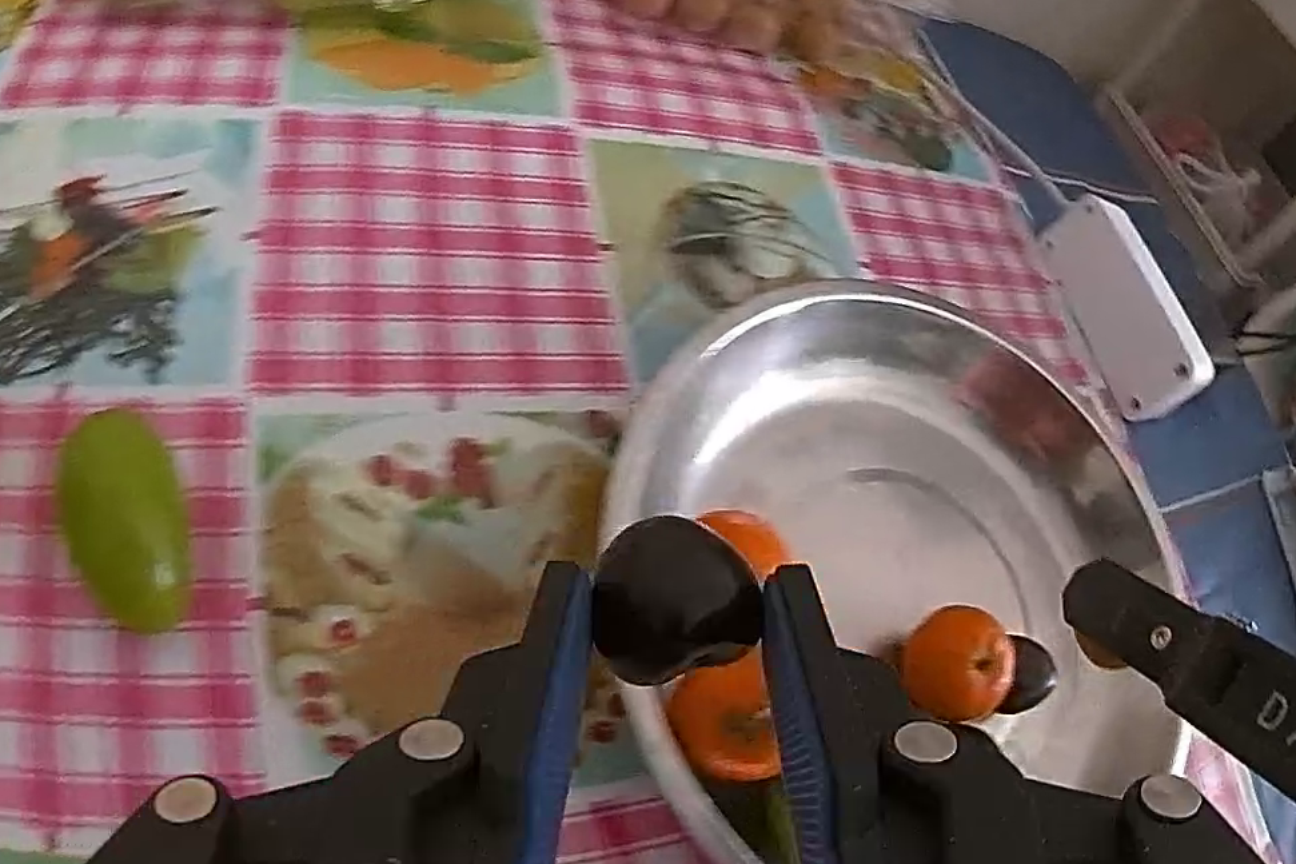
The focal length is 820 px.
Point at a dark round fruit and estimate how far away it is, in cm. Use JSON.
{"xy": [670, 601], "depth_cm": 11.5}
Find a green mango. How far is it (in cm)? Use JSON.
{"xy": [123, 518], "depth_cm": 15.8}
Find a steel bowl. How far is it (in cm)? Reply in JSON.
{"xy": [868, 365], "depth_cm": 29.6}
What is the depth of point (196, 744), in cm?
16.3
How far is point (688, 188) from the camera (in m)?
0.326
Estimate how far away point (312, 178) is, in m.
0.263
